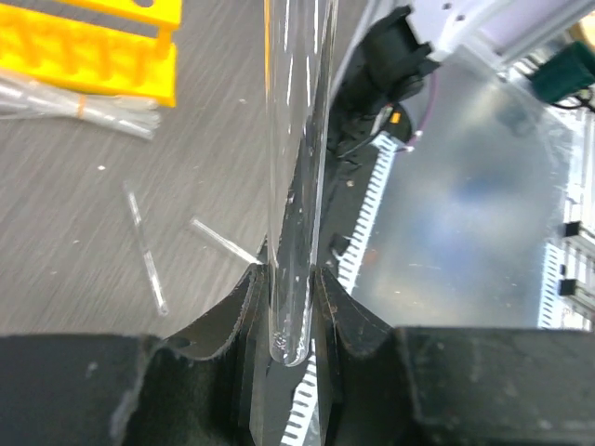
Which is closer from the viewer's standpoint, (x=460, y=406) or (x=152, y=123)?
(x=460, y=406)

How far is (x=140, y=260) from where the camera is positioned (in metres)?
0.373

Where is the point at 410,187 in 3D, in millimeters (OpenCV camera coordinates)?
(166, -56, 539)

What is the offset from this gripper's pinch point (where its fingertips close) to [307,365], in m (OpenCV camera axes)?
(0.014, 0.142, 0.266)

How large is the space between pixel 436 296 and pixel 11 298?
0.489 metres

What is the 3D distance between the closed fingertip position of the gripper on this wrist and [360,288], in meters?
0.333

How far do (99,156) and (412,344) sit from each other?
41.7 cm

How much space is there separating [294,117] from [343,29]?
539 millimetres

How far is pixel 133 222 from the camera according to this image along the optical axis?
0.378 m

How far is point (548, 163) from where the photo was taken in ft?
2.258

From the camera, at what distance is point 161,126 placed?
16.22 inches

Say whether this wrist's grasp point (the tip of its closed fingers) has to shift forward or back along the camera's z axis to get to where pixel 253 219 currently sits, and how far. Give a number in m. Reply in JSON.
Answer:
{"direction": "forward", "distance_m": 0.281}

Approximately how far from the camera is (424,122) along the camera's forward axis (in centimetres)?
58.1

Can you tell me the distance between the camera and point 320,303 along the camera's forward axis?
0.098m

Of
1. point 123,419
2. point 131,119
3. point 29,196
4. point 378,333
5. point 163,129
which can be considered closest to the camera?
point 123,419

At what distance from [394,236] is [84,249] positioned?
0.375m

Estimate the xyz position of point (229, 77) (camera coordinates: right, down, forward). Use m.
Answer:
(-0.088, -0.187, 0.460)

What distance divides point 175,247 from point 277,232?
29.7 centimetres

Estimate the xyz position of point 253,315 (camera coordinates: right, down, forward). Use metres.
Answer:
(-0.011, 0.022, 0.090)

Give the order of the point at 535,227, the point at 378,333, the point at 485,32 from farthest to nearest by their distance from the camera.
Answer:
the point at 485,32
the point at 535,227
the point at 378,333

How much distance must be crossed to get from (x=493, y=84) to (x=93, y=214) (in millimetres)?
699

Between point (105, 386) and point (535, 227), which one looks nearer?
point (105, 386)

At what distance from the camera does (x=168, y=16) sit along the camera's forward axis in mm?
345

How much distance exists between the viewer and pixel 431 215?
54.2cm

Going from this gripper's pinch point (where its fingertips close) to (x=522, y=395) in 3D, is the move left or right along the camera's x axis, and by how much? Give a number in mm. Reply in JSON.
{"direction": "right", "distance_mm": 22}

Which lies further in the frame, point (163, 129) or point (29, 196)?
point (163, 129)

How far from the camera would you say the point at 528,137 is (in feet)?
2.242
